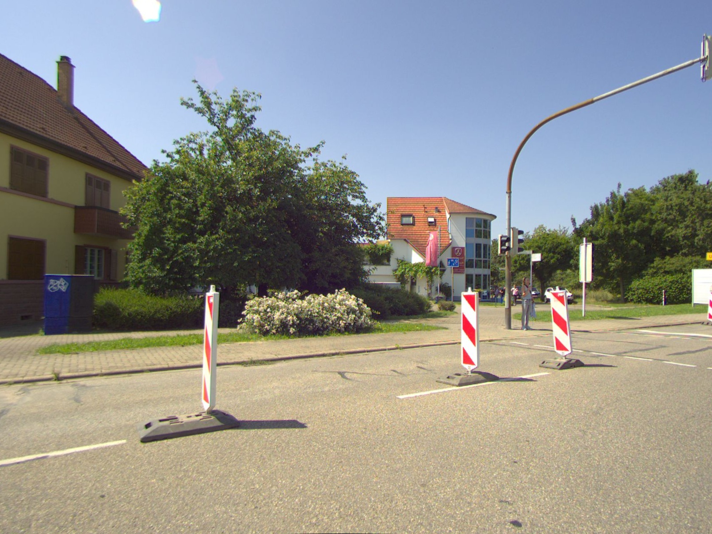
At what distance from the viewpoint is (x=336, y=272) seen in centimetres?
1739

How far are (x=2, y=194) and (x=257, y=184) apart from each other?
8.81 m

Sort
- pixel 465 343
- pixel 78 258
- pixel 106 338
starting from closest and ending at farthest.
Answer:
pixel 465 343 < pixel 106 338 < pixel 78 258

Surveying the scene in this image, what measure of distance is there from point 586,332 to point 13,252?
19.3 metres

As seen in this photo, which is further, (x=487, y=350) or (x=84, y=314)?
(x=84, y=314)

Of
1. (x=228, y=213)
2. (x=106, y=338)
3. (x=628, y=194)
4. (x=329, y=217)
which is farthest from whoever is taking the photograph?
(x=628, y=194)

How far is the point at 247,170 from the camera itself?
15.2 m

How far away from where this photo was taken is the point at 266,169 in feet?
51.0

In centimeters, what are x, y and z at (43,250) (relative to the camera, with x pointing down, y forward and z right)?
(-62, 1688, -1229)

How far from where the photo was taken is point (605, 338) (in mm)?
10885

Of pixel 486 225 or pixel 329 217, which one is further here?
pixel 486 225

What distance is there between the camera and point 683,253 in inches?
1391

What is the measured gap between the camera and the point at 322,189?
61.6 feet

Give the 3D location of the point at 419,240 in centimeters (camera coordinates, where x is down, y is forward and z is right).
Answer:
(-233, 4126, 593)

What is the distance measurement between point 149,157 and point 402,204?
3141 cm

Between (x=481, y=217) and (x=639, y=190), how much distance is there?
47.7ft

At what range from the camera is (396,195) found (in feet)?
152

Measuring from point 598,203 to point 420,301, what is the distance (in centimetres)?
2643

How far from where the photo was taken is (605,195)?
1597 inches

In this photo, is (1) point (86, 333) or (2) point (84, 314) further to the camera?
(2) point (84, 314)

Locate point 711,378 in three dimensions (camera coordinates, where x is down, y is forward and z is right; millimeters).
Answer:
(1562, 6500, 5155)

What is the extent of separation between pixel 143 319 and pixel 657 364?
1250cm

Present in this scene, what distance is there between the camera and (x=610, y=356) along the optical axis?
8325 millimetres
